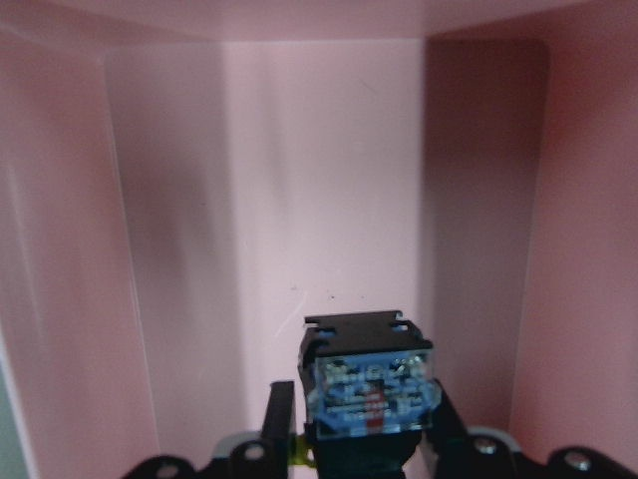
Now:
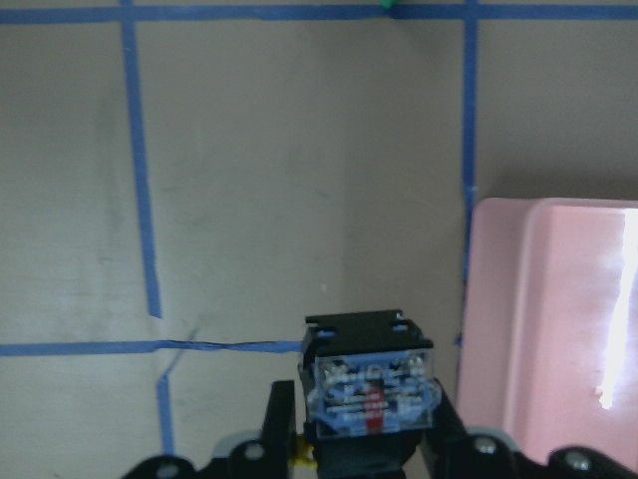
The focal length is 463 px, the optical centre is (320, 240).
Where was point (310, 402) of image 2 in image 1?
moved
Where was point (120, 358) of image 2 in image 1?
out of view
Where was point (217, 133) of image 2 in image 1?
out of view
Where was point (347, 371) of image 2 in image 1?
moved
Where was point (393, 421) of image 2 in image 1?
moved
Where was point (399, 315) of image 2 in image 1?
on the gripper
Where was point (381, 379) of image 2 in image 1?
moved
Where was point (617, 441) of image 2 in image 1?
hidden
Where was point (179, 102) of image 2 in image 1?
out of view
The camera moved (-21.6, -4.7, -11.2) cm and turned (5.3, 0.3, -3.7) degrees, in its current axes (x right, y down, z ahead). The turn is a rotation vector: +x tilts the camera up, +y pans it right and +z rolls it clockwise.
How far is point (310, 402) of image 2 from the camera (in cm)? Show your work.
In image 1: it moved, so can't triangulate
Depth by eye ≈ 12.4 cm
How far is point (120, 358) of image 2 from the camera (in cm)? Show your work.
In image 1: out of view, so can't triangulate
Depth by eye ≈ 35.6 cm
